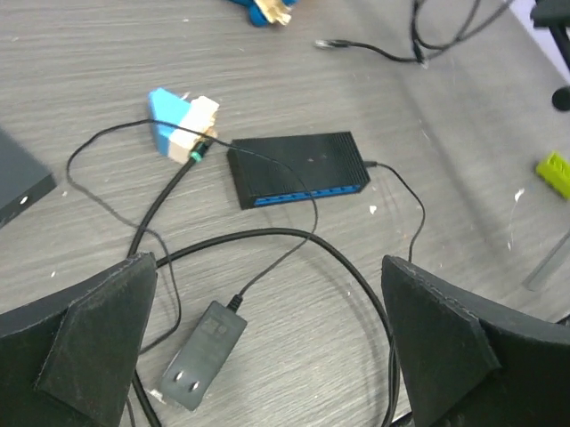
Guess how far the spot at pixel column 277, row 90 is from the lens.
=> 46.0 centimetres
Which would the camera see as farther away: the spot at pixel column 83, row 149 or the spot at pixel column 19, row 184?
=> the spot at pixel column 83, row 149
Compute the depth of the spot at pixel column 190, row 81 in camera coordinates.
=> 42.6 centimetres
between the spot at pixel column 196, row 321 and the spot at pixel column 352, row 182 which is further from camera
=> the spot at pixel column 352, row 182
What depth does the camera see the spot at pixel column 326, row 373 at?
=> 33.6 centimetres
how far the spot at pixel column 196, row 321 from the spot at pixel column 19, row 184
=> 18.0 centimetres
